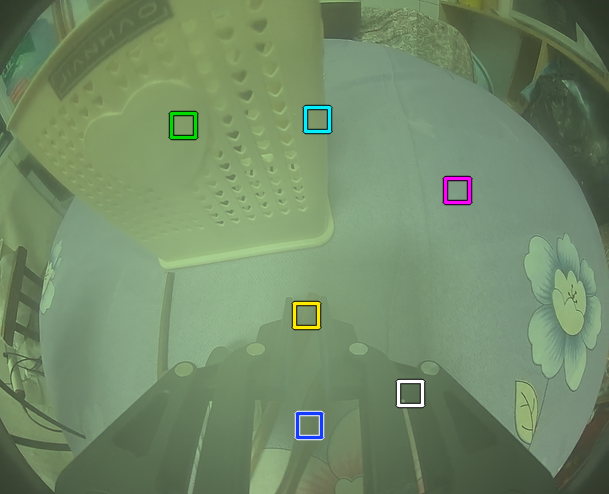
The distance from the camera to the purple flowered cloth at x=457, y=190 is 15 cm.
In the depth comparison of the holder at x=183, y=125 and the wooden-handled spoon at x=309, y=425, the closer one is the holder.
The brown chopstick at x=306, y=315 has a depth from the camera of 13 cm.
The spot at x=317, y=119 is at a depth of 7 cm.
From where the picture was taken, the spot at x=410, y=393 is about 6 cm away.
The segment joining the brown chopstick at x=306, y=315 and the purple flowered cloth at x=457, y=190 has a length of 15 cm.
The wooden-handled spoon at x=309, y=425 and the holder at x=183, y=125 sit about 15 cm from each other.
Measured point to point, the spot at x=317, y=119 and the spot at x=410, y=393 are 10 cm apart.
